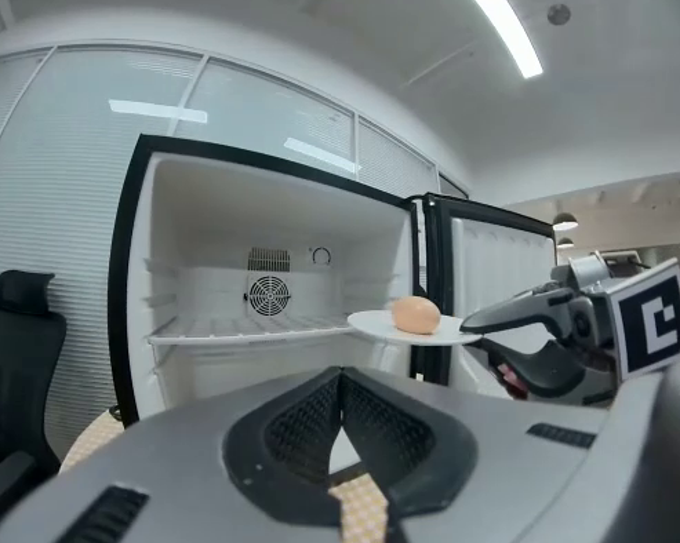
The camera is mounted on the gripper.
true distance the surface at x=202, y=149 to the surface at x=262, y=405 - 0.246m.
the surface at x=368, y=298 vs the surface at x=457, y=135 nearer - The surface at x=368, y=298.
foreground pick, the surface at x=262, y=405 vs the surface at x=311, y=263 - The surface at x=262, y=405.
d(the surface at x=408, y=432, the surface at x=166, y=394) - 0.307m.
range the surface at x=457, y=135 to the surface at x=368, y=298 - 3.082m.
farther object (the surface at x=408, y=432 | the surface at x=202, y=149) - The surface at x=202, y=149.
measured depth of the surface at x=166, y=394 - 0.202m.
